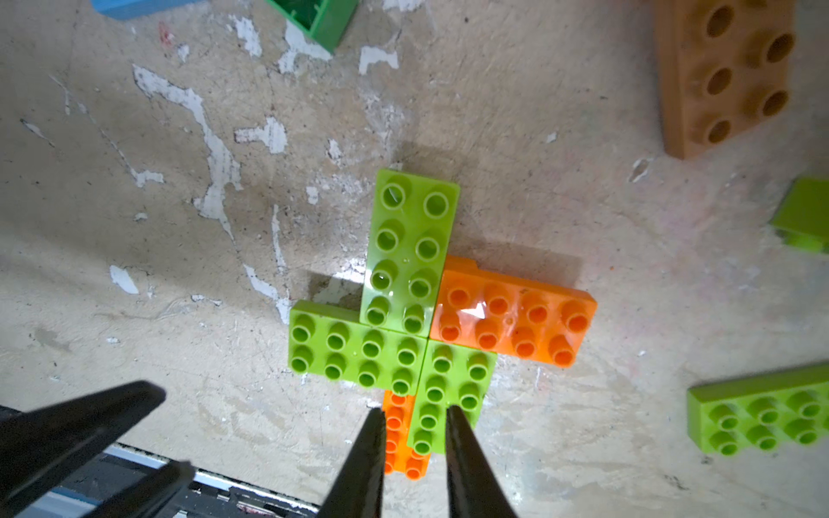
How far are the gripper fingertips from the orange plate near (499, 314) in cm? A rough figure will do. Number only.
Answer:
5
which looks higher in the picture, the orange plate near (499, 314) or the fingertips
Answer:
the orange plate near (499, 314)
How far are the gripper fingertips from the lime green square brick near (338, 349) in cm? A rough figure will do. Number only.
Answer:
5
